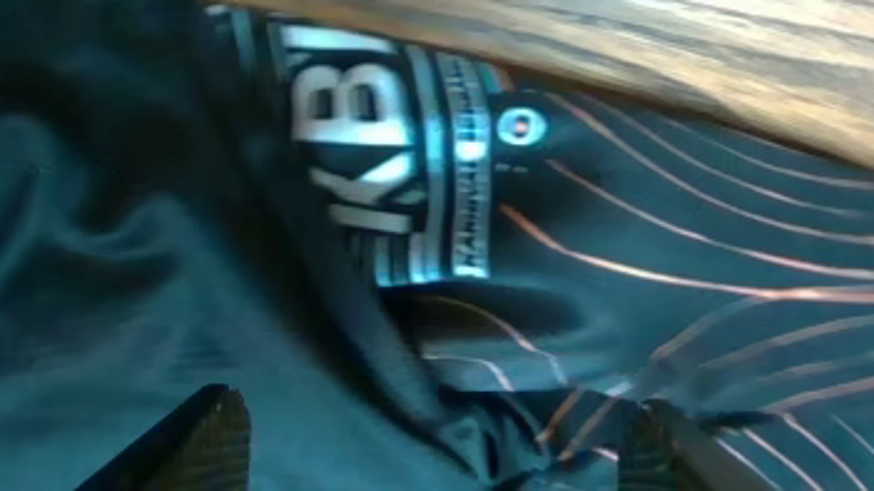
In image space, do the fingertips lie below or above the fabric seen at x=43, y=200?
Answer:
Below
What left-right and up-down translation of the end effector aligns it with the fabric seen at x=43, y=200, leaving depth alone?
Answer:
Left 65 millimeters / up 5 millimeters
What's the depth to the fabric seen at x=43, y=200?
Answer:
134 millimeters
